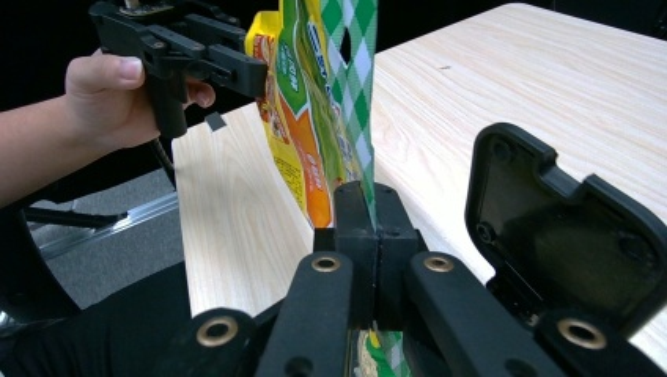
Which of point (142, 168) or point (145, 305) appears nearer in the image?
point (145, 305)

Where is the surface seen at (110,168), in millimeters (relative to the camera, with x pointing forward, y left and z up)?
(1216, 795, 69)

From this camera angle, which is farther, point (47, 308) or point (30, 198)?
point (47, 308)

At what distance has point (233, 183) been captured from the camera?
1.253 feet

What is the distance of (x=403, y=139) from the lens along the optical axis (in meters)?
0.38

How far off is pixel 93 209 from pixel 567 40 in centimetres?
161.5

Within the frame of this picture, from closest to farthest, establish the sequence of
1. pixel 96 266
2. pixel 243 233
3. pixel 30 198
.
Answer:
1. pixel 243 233
2. pixel 30 198
3. pixel 96 266

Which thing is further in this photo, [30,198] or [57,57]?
[57,57]

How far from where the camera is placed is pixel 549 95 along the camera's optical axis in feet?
1.24

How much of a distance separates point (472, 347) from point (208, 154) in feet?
1.40

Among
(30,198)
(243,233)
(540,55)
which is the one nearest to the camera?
(243,233)

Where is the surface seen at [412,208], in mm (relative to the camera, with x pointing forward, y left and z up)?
(307, -72, -18)

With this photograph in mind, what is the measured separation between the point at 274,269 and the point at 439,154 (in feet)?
0.65

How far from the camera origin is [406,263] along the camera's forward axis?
0.08m

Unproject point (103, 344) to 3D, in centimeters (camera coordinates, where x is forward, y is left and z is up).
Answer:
(34.1, 23.1, -15.8)

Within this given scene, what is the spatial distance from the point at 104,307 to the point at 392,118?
0.39 metres

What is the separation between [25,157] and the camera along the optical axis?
29.8cm

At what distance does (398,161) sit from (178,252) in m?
1.02

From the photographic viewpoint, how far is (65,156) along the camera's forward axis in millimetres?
305

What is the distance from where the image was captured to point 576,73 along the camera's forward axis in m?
0.40

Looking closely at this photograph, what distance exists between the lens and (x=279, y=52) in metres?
0.17

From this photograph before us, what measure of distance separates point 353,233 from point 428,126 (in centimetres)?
32.7

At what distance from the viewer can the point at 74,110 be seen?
271mm
